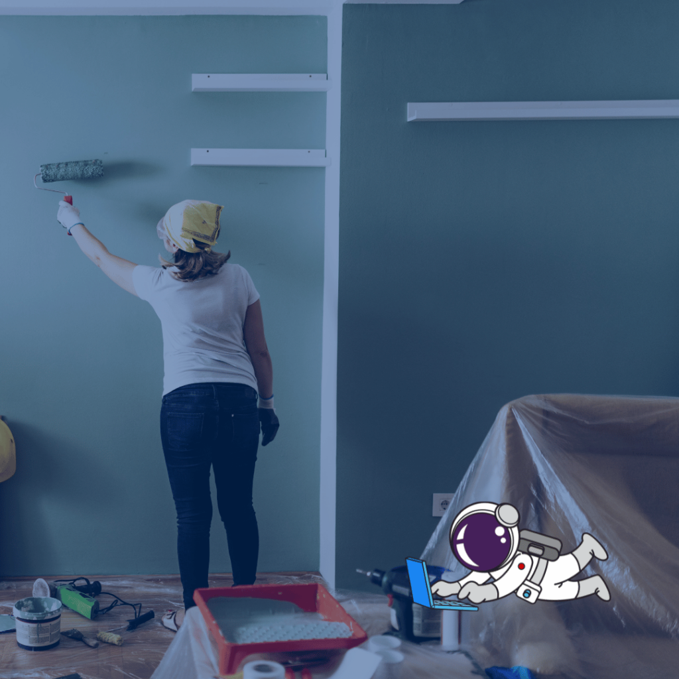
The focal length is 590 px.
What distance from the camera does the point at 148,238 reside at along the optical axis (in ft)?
6.94

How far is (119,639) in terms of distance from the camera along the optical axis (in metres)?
1.71

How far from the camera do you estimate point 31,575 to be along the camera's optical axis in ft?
7.00

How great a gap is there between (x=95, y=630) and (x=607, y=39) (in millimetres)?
2496

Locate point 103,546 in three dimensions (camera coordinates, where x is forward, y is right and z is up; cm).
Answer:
(216, -87, -76)

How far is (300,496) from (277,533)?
0.53 ft

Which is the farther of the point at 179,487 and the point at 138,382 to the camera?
the point at 138,382

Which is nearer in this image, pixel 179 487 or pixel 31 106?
pixel 179 487

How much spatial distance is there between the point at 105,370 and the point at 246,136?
0.99 m

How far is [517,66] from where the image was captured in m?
1.93

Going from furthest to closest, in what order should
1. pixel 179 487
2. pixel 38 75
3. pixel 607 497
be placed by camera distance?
pixel 38 75, pixel 179 487, pixel 607 497

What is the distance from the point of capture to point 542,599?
3.08 feet

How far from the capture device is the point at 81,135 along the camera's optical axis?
207 centimetres

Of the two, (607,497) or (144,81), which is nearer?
(607,497)

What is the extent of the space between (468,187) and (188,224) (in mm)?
926

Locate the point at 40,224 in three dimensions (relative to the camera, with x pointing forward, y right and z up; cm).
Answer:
(208, -107, 41)

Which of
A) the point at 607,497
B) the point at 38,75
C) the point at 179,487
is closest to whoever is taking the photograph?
the point at 607,497

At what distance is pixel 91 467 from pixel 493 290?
5.15 ft

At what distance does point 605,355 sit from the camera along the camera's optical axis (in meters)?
2.00

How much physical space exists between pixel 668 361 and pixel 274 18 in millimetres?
1830

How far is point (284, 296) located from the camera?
2162 millimetres

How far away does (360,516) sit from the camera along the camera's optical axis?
2.00 metres

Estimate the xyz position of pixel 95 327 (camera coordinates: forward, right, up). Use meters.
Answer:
(2.12, -0.88, 0.04)
